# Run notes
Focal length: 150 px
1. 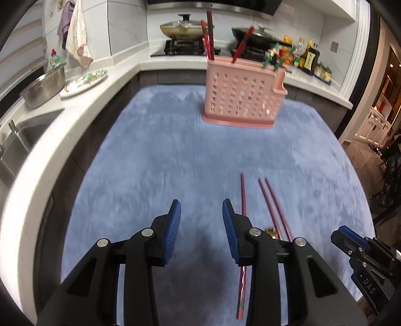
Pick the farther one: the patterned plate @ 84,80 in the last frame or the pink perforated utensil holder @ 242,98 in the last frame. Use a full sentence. Of the patterned plate @ 84,80 in the last frame and the pink perforated utensil holder @ 242,98 in the last frame, the more remote from the camera is the patterned plate.
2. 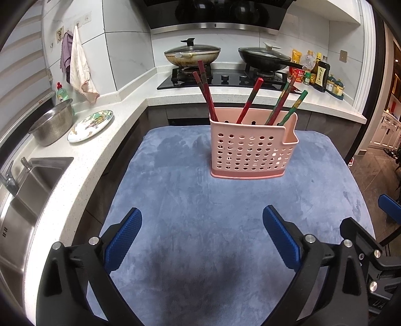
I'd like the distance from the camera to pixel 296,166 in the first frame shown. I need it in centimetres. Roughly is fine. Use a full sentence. The depth of pixel 296,166 in the first frame shown is 28 cm.
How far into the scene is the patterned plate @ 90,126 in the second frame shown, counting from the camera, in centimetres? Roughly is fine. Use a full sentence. The depth at the patterned plate @ 90,126 in the second frame shown is 45 cm.
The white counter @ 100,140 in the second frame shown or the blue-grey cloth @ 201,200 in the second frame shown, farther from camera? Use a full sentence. Of the white counter @ 100,140 in the second frame shown and the blue-grey cloth @ 201,200 in the second frame shown, the one with the larger depth is the white counter.
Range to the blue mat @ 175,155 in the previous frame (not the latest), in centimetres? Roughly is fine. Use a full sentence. The z-distance from the camera to the blue mat @ 175,155 in the previous frame (not the latest) is 28 cm.
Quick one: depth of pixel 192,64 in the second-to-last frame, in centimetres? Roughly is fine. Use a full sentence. The camera is separated from pixel 192,64 in the second-to-last frame by 56 cm.
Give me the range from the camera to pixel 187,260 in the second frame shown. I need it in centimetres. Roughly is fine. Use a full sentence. Pixel 187,260 in the second frame shown sits 23 cm from the camera.
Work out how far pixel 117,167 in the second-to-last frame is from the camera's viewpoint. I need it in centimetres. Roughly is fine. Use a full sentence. The distance between the lens and pixel 117,167 in the second-to-last frame is 26 cm.
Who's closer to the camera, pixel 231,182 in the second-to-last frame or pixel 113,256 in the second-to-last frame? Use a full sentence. Between pixel 113,256 in the second-to-last frame and pixel 231,182 in the second-to-last frame, the nearer to the camera turns out to be pixel 113,256 in the second-to-last frame.
